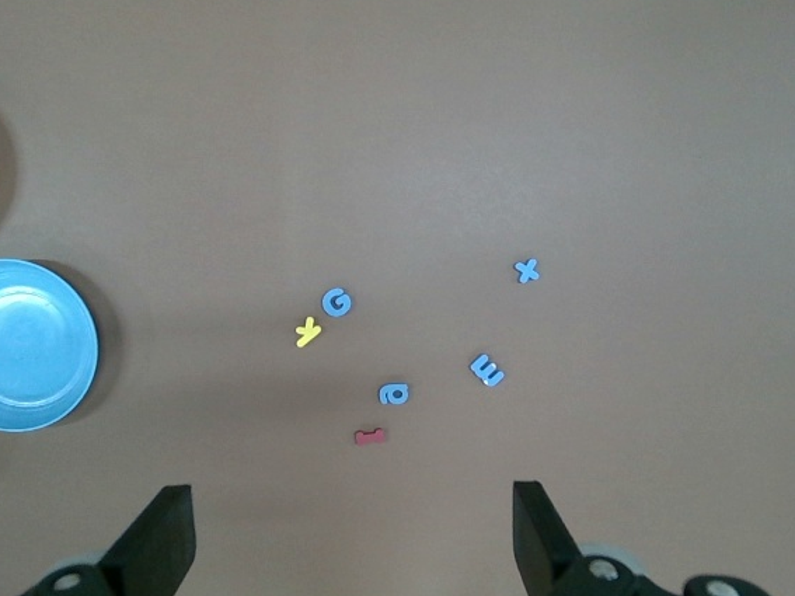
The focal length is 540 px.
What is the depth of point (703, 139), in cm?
60.9
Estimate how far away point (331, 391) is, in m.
0.638
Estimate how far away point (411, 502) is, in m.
0.651
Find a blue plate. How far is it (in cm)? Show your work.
Location: (16, 331)
Endpoints: (17, 261), (17, 431)
Size in pixels = 431 − 261 = 170 px
True size ≈ 19.5 cm
Depth = focal length × true size ÷ size in pixels = 540 × 19.5 ÷ 170 = 61.9 cm
